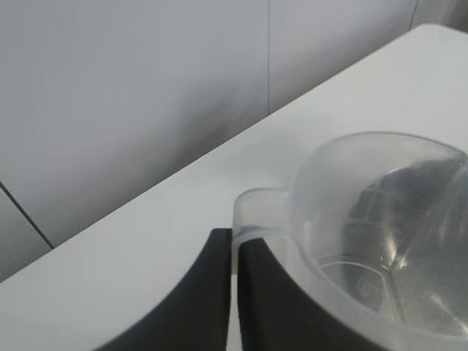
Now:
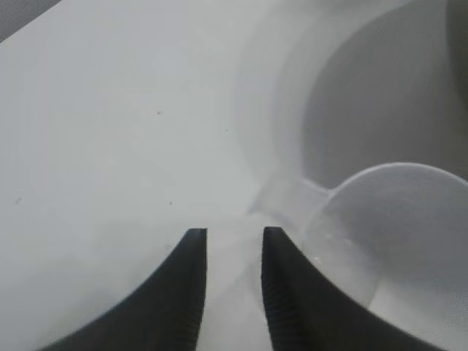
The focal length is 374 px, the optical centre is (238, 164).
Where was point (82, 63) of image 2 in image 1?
[127, 252]
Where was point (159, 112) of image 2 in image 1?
hidden
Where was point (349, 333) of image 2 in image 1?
on the gripper
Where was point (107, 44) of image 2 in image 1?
[146, 239]
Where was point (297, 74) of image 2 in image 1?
hidden
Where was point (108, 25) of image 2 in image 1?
[148, 225]
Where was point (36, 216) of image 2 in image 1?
out of view
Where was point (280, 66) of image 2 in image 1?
hidden
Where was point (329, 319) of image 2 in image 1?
on the gripper
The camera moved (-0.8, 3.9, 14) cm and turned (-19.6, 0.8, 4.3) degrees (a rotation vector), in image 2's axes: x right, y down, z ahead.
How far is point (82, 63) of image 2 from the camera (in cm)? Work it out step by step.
Match in image 1: (127, 252)
Lens distortion: small
Corrected for the turn = (127, 252) rotated by (19.6, -0.8, -4.3) degrees = (126, 131)
Shift in y = 131 - 63 = 68 px
Pixels from centre = 131 - 164 = -33 px
Depth = (focal length × move down - pixels from centre × move ahead) / shift = (374 × 3.9 - (-33) × 14) / 68 = (1458.6 - (-462)) / 68 = 1920.6 / 68 = 28.2 cm
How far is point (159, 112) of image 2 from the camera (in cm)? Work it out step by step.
Match in image 1: hidden, so can't triangulate
Depth by eye ≈ 26.0 cm
